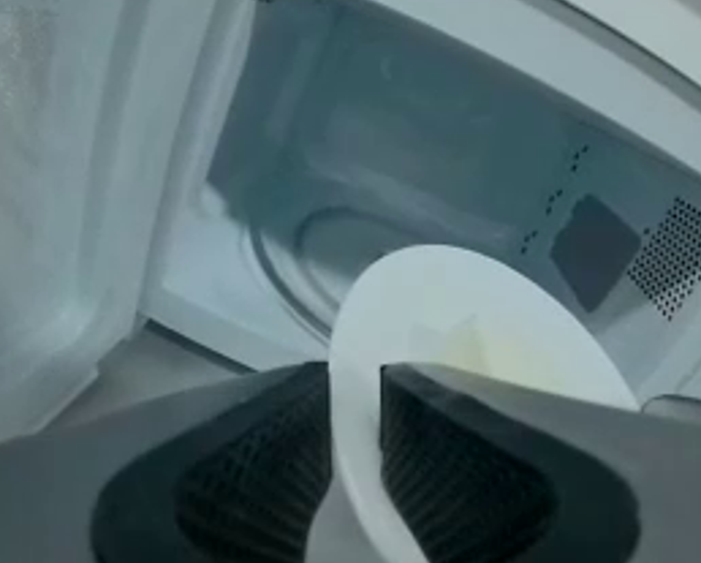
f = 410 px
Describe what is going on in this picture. A gripper with two dark, ridged finger pads is holding a white dish by its rim. Behind the dish is an open microwave with a round turntable inside and nothing on it. There is something pale yellow in the dish.
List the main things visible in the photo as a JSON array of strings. ["microwave", "microwave door", "turntable", "white dish", "gripper fingers"]
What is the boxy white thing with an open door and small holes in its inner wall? It is a microwave oven.
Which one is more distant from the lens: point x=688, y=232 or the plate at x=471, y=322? point x=688, y=232
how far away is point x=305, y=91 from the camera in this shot 15.1 inches
